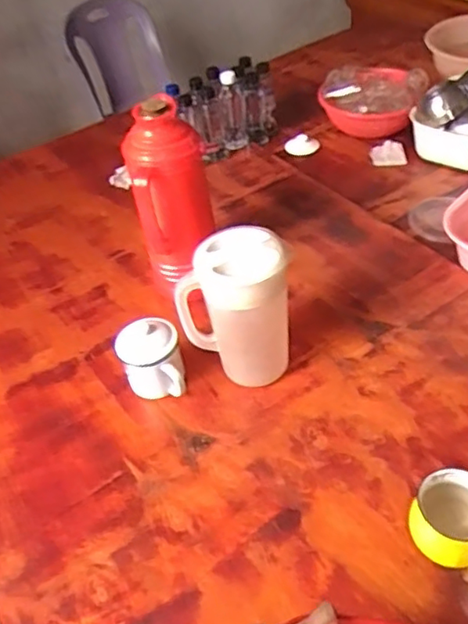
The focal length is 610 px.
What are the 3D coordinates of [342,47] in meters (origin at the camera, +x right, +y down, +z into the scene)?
(0.357, -0.871, 1.975)

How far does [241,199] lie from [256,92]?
0.34m

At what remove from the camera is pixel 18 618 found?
750mm

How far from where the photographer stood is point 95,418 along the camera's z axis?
38.03 inches

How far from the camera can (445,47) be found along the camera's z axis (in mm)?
1722

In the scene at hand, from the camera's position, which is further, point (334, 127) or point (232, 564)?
point (334, 127)

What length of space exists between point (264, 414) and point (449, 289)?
0.42 meters

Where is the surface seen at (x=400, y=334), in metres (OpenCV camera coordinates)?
(0.277, 0.037, 1.009)

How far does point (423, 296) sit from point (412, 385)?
207mm

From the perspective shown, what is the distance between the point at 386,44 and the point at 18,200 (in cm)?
126.8

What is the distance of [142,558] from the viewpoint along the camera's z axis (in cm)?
79.1

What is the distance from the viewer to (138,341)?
3.056 feet

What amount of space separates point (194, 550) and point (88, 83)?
85.98 inches

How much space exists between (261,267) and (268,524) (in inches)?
13.40

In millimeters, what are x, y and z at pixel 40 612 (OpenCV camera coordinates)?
(-239, 372, 757)

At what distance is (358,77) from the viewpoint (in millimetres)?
1543

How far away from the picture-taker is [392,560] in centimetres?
75.1

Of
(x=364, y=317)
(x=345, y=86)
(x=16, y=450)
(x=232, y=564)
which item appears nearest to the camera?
(x=232, y=564)

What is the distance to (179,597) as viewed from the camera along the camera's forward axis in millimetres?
748

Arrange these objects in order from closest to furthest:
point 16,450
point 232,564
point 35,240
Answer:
point 232,564, point 16,450, point 35,240

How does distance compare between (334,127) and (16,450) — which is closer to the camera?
(16,450)

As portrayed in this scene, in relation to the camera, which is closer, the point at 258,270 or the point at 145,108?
the point at 258,270

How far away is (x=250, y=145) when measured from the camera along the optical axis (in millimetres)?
1526
